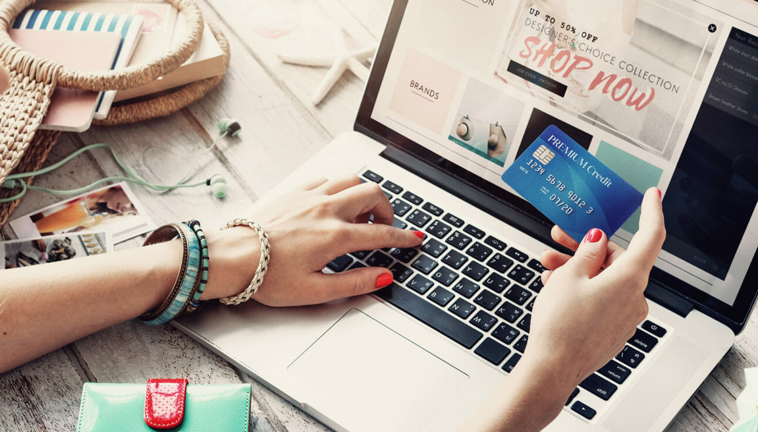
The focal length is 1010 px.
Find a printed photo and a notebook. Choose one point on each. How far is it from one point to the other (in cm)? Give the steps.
Printed photo: at (89, 216), depth ≈ 87.4 cm
Notebook: at (89, 26), depth ≈ 95.7 cm
Gap in the image plane ≈ 18.2 cm
Depth gap = 95.7 − 87.4 = 8.3 cm
Straight-line distance = √(gap in the image plane² + depth gap²) = √(18.2² + 8.3²) = 20.0 cm
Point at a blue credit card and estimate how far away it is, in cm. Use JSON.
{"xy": [572, 186], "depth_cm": 78.7}
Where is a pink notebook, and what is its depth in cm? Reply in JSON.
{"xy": [74, 58], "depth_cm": 92.3}
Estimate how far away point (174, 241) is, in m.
0.792
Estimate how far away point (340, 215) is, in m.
0.827
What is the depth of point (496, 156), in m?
0.866
